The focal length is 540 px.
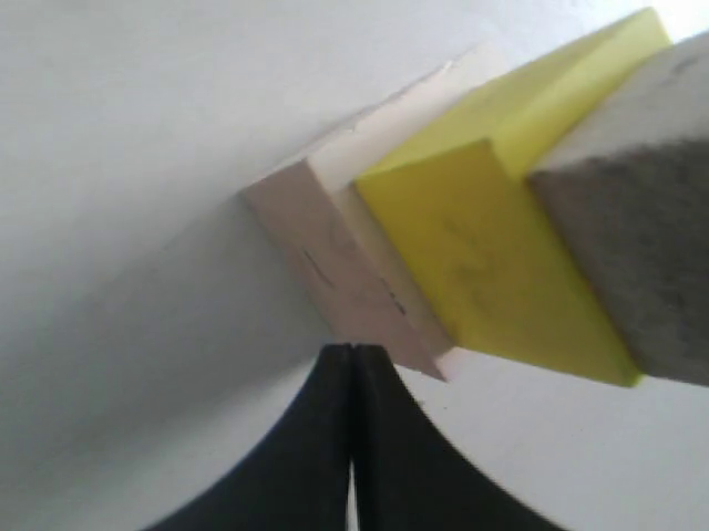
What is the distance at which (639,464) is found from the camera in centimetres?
30.9

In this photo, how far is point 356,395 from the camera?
0.097 metres

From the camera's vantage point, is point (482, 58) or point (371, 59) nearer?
point (482, 58)

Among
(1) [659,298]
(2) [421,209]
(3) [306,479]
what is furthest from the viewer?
(2) [421,209]

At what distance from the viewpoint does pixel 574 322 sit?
0.376 feet

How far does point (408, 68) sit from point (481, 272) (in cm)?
15.8

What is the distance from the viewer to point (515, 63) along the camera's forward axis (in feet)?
0.941

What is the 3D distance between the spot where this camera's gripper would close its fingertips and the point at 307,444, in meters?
0.043

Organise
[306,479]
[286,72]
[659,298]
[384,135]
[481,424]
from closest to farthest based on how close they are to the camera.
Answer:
[306,479]
[659,298]
[384,135]
[286,72]
[481,424]

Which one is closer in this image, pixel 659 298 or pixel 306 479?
pixel 306 479

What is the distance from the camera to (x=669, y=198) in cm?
8.3

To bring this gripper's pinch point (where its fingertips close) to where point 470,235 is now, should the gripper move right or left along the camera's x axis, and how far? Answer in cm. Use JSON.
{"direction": "right", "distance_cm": 2.5}

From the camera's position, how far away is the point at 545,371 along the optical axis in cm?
28.5

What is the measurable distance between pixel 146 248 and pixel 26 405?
0.066 metres

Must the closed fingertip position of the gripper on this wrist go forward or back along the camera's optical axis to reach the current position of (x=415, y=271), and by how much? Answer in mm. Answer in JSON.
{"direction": "forward", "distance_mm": 36}

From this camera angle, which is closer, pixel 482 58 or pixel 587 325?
pixel 587 325

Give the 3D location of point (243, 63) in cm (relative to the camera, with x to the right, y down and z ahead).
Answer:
(-4.5, -7.3, 22.6)

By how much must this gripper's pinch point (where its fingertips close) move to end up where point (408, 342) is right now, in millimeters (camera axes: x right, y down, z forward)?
(16, 0, 51)

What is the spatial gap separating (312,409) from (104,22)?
182 mm

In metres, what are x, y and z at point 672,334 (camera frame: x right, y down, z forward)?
(0.058, 0.017, 0.099)

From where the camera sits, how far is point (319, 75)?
0.240 metres

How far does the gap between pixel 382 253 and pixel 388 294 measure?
0.013m

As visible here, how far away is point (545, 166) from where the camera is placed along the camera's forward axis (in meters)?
0.100

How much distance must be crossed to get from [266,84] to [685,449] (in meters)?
0.315

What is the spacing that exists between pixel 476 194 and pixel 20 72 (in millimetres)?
170

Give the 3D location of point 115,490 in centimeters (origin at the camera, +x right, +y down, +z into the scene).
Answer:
(-8.5, 9.0, 19.8)

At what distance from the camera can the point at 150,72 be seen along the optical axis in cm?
21.1
